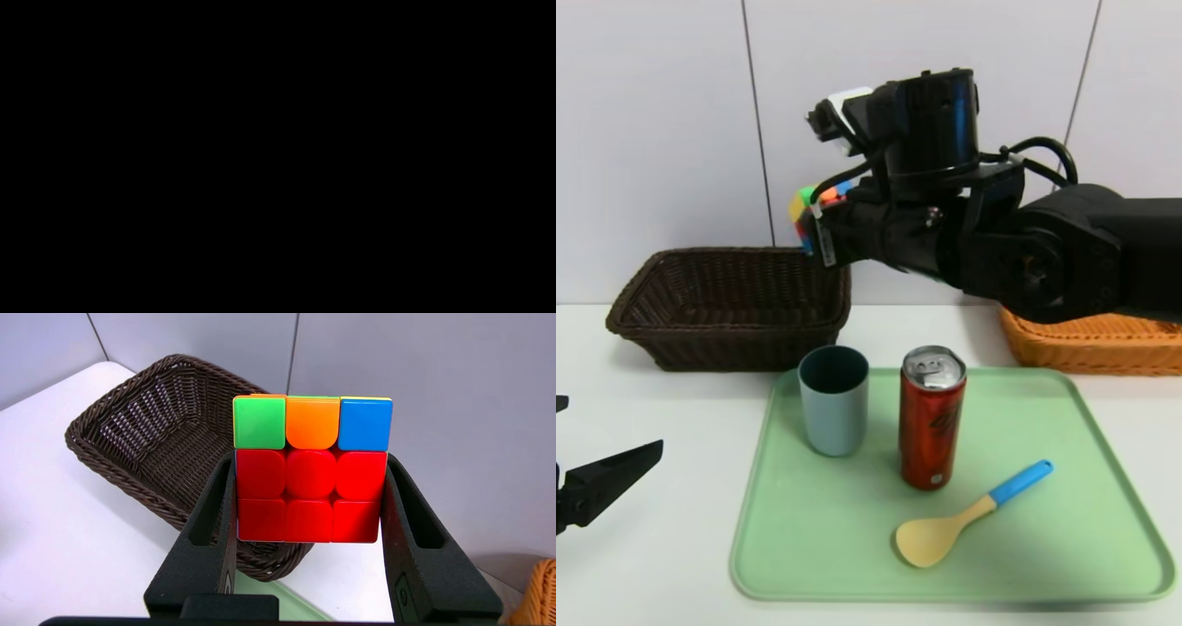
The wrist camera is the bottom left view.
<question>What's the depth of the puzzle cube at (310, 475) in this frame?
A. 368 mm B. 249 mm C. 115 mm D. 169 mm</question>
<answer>C. 115 mm</answer>
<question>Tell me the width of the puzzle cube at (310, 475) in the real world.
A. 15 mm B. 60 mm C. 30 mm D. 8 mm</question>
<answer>B. 60 mm</answer>
